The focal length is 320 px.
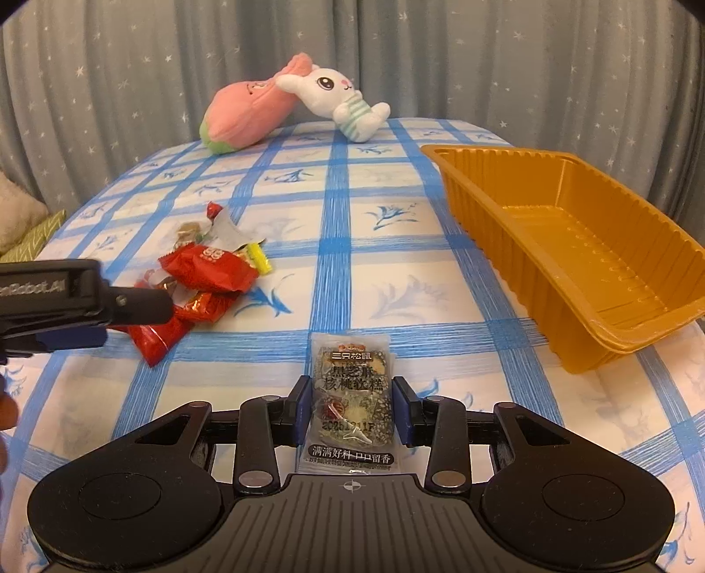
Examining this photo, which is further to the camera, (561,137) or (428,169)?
(561,137)

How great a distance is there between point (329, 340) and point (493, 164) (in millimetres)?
280

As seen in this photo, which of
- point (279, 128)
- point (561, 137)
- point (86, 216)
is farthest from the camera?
point (561, 137)

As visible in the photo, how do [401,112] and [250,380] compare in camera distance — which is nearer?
[250,380]

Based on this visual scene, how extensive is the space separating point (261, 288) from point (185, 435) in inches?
7.26

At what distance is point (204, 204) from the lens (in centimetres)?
36.9

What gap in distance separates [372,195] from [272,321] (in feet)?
0.67

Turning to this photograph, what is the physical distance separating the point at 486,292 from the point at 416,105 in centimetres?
63.7

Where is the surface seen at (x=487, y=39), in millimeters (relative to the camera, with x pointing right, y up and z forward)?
(335, 653, 563)

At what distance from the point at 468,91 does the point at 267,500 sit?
901 mm

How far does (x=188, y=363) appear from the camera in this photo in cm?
19.3

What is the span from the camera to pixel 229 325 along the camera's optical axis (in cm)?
21.8

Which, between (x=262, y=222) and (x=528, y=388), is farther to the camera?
(x=262, y=222)

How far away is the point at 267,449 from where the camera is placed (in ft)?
0.22

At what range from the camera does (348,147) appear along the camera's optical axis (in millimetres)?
493

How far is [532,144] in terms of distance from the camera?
72.1 cm

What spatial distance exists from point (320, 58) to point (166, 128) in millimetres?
440

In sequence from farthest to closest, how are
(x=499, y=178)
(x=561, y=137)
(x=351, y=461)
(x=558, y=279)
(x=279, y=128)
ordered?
(x=561, y=137)
(x=279, y=128)
(x=499, y=178)
(x=558, y=279)
(x=351, y=461)

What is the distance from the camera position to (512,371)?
177 mm

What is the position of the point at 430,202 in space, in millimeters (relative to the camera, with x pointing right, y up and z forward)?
(86, 111, 338)

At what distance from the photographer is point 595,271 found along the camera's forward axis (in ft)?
0.80

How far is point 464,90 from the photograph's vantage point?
2.200ft

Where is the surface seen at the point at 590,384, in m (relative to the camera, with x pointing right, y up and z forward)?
(0.148, -0.048, 0.161)
